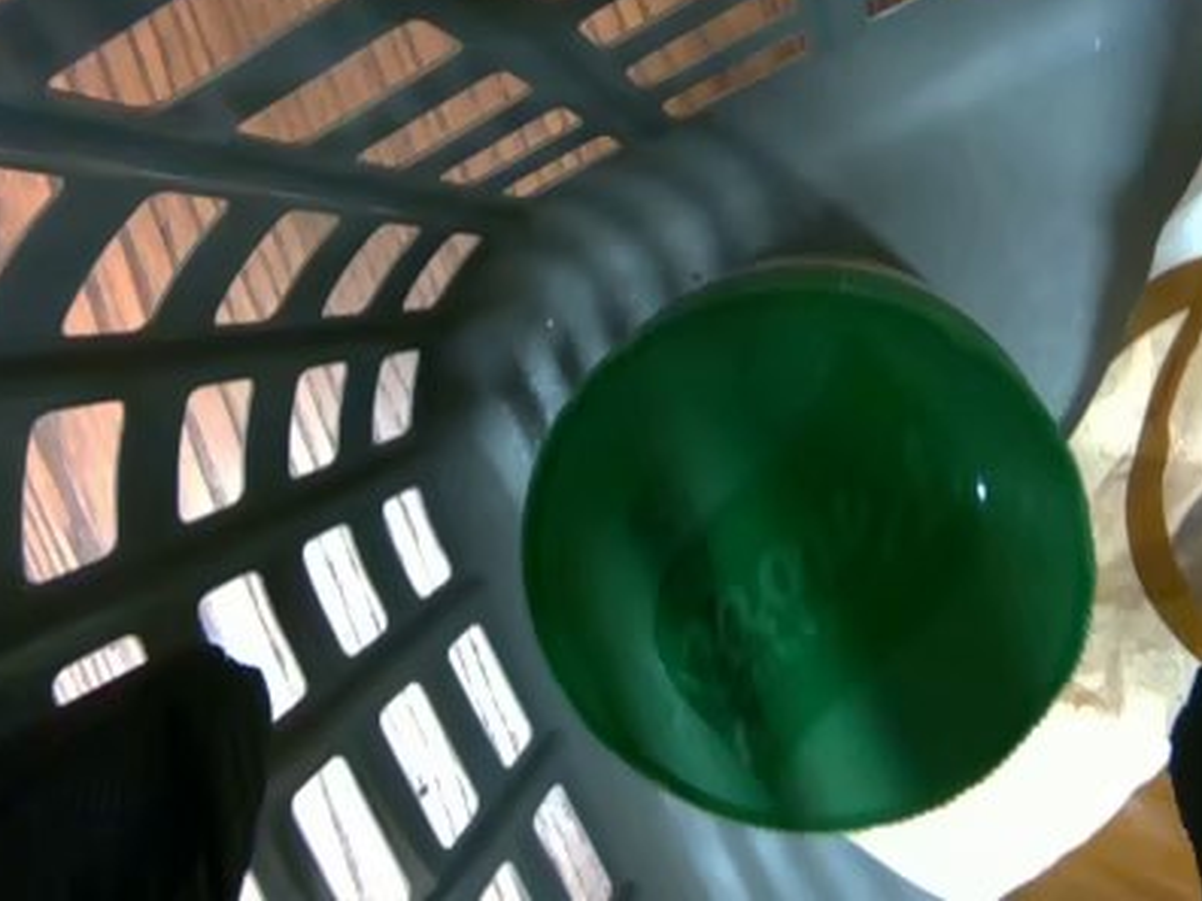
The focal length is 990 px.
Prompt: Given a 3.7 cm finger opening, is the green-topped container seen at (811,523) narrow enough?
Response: No.

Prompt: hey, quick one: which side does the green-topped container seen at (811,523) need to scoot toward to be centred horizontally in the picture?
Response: left

